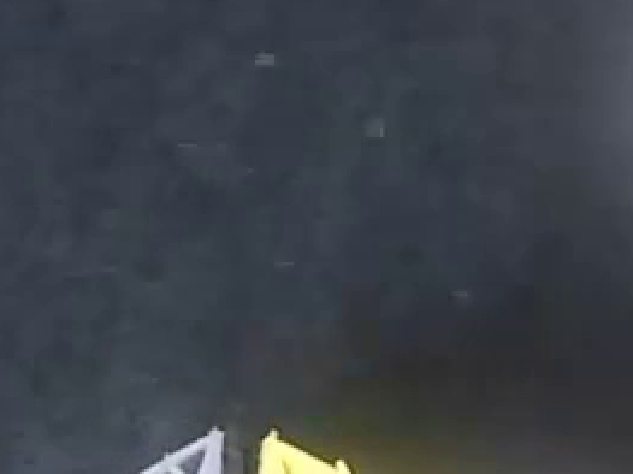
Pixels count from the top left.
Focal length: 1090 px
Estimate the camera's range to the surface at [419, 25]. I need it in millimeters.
155 mm.
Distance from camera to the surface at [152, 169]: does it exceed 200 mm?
No.
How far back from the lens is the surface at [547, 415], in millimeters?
152 mm.
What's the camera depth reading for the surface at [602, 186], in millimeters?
154 mm.
